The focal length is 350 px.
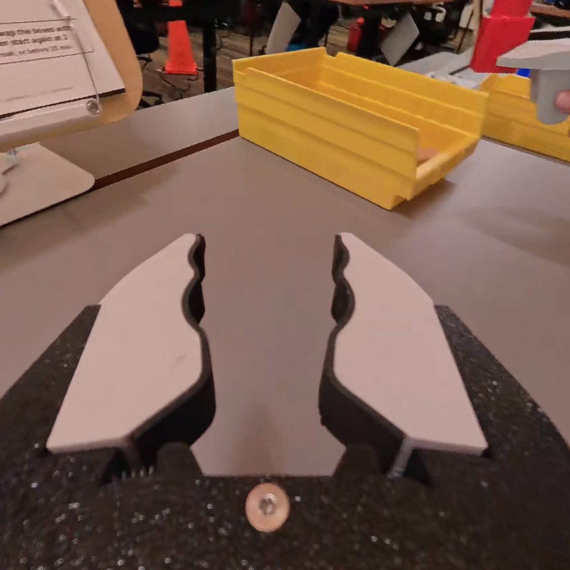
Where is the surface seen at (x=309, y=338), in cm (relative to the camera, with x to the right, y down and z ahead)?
(1.8, 4.1, 27.9)

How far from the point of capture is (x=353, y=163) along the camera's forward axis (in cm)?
41.7

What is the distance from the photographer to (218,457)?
8.29 inches

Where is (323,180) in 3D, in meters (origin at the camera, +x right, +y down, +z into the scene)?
(0.051, -0.141, 0.463)

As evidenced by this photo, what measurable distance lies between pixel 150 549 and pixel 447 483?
44mm

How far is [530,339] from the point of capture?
30.6cm

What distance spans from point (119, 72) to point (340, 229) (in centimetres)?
27.2

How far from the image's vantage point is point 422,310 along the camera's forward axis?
0.299ft

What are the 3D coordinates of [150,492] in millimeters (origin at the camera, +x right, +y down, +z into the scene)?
(-19, 29, 51)

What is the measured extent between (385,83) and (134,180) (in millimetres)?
403

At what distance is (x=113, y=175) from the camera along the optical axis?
0.411m

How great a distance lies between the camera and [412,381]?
7.4 cm

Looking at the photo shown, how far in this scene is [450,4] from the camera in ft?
12.812

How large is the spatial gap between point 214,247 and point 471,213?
319 millimetres

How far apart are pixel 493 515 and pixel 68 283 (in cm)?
31.6

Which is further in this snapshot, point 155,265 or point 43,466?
point 155,265

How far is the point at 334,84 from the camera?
584mm

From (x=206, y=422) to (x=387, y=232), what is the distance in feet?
1.160

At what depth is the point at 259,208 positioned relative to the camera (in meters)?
0.398
